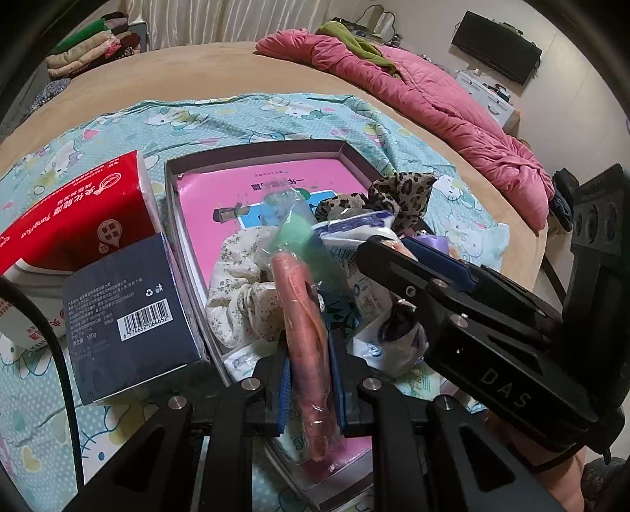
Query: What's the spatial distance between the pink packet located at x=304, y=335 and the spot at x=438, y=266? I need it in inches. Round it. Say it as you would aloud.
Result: Four inches.
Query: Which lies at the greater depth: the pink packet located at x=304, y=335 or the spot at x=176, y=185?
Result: The spot at x=176, y=185.
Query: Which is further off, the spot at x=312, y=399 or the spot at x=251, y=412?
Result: The spot at x=312, y=399.
